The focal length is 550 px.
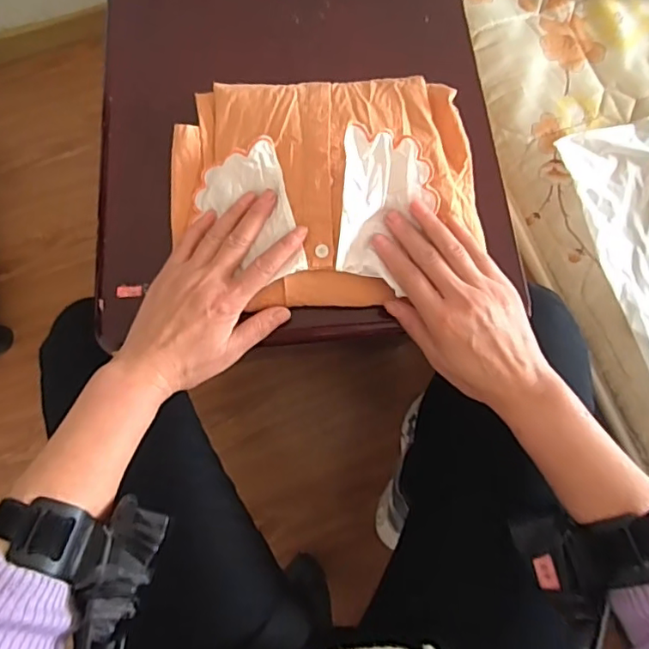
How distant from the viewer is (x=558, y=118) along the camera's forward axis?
62.6 centimetres

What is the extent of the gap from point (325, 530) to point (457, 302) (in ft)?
2.355

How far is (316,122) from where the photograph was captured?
449 mm

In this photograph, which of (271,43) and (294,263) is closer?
(294,263)

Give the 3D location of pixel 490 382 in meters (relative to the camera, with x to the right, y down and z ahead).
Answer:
(0.122, 0.036, 0.427)

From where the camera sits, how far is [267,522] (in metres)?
1.033

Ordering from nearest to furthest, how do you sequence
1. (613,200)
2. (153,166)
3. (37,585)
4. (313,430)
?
(37,585) → (153,166) → (613,200) → (313,430)

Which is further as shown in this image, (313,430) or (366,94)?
(313,430)

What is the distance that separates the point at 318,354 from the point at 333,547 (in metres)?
0.316

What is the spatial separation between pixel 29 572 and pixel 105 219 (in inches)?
10.69

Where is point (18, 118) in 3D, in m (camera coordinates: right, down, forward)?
(-0.685, -0.464, 1.135)

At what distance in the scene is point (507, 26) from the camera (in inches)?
24.72

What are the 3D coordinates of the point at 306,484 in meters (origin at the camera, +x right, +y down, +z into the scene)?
(-0.034, 0.262, 1.045)

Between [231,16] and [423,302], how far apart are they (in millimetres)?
351

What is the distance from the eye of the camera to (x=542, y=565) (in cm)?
41.6

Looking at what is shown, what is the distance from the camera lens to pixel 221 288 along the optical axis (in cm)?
43.0

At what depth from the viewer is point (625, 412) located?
1.990ft

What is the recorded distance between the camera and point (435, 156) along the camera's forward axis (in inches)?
17.68

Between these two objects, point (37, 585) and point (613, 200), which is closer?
point (37, 585)

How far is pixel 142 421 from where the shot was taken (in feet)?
1.350

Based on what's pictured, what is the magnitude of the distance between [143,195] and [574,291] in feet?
1.533

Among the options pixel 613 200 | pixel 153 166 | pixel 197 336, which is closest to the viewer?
pixel 197 336

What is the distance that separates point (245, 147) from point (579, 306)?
0.405m
